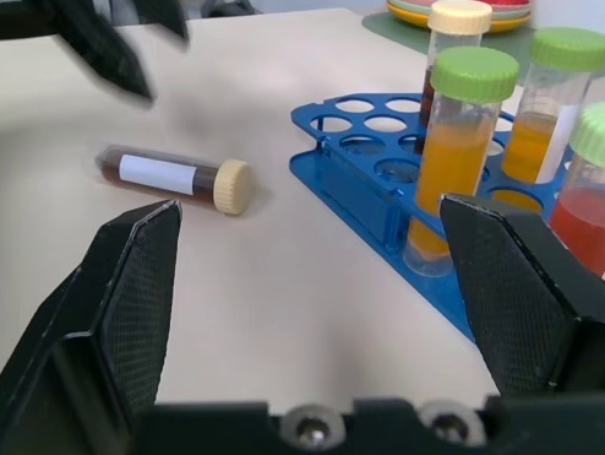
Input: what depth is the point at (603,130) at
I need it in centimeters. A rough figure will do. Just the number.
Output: 17
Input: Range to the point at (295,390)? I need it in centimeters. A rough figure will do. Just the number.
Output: 20
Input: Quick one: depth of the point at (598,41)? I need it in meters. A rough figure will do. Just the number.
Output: 0.24
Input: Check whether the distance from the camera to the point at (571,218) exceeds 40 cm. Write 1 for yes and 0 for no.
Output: 0
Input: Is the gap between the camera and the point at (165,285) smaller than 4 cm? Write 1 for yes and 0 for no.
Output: 0
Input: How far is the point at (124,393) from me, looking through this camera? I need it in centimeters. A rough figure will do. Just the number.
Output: 7
